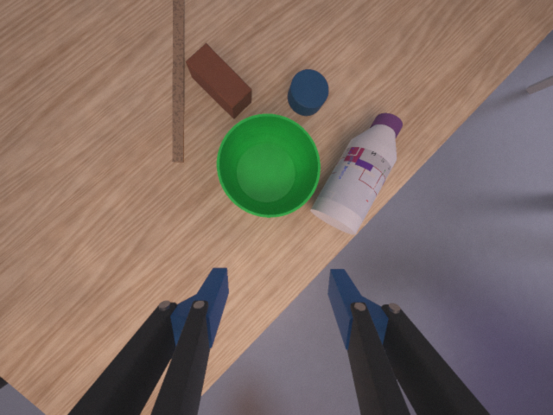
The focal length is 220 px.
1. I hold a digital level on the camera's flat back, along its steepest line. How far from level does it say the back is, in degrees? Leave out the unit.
8
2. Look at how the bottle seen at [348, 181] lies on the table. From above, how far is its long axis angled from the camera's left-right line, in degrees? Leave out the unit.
59
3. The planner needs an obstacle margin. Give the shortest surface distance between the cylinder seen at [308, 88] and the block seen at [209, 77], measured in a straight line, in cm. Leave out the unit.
4
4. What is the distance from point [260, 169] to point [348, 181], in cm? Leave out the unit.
9
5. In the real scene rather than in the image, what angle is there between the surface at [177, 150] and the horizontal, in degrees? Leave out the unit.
0
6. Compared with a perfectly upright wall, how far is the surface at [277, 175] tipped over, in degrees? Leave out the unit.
90
